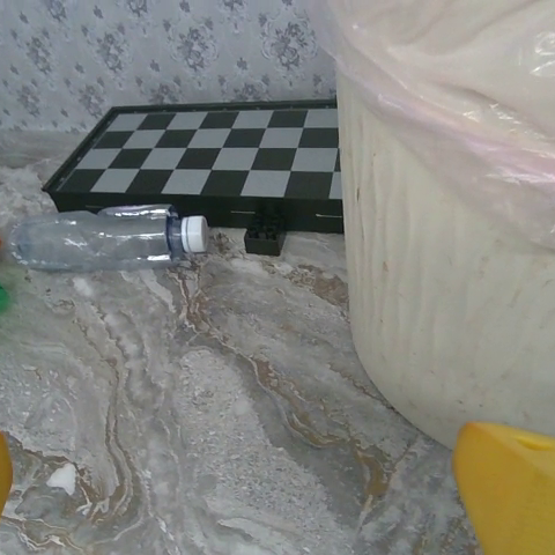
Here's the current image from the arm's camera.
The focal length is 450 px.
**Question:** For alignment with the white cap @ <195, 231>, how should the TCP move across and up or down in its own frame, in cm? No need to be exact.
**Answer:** left 3 cm and down 6 cm

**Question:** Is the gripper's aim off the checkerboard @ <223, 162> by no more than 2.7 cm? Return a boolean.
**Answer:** true

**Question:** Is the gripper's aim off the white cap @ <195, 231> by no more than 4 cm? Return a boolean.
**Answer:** false

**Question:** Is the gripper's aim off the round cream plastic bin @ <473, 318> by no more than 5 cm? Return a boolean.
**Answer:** false

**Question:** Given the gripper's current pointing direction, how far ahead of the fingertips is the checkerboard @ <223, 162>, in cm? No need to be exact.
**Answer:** ~39 cm

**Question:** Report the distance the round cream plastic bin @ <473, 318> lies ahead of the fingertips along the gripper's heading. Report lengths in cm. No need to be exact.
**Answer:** ~9 cm

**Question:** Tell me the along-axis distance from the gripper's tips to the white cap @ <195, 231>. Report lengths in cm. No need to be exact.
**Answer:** ~30 cm

